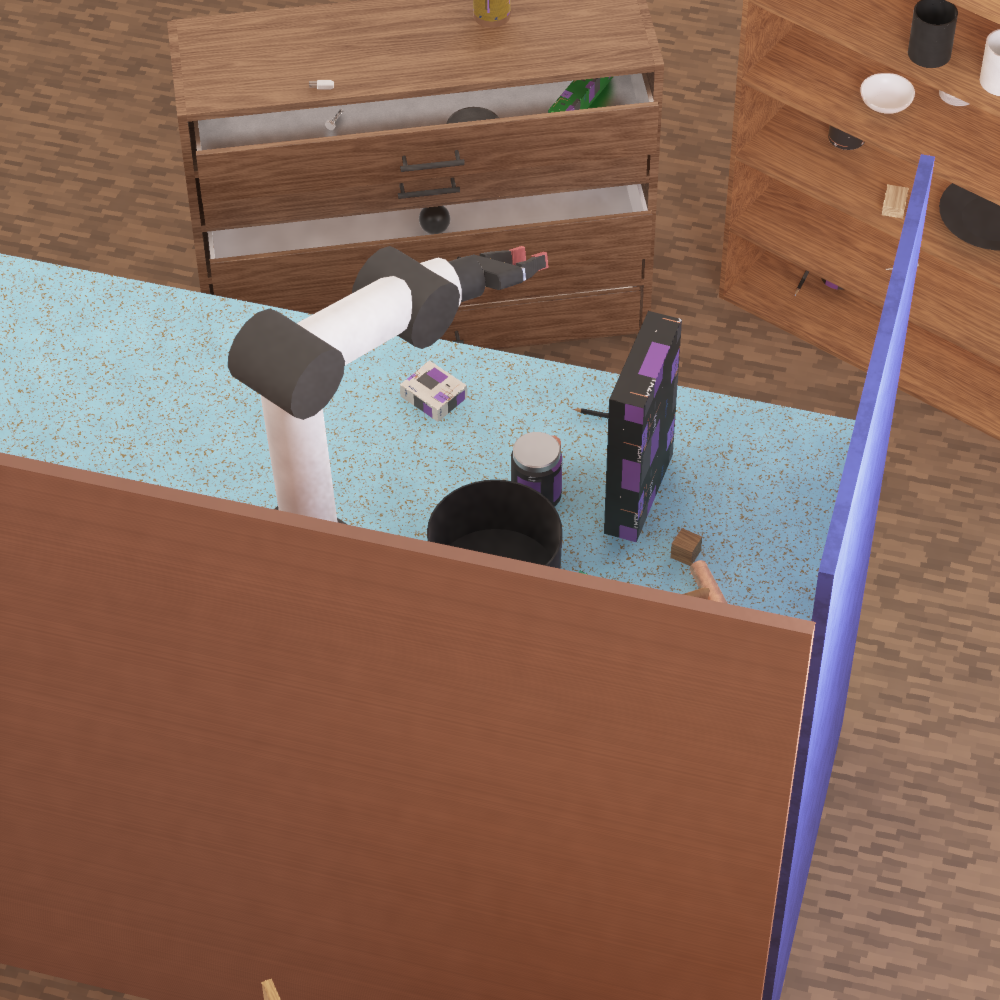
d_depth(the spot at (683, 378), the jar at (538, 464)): 4.5 ft
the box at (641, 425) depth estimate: 12.7 ft
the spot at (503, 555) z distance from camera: 13.3 ft
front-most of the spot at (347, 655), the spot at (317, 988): the spot at (347, 655)
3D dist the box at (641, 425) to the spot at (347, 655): 1.9 ft
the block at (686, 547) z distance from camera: 13.2 ft
